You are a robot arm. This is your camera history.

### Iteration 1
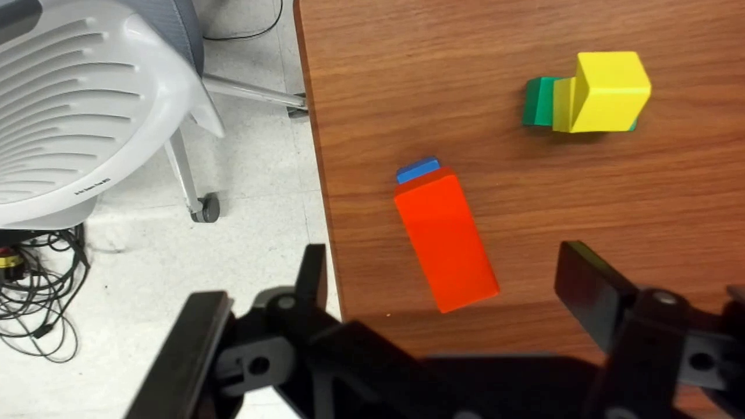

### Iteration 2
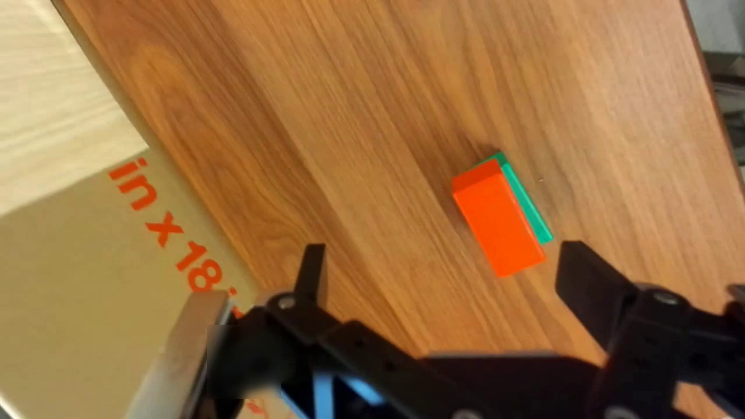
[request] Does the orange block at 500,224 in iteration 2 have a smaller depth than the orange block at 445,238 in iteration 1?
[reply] no
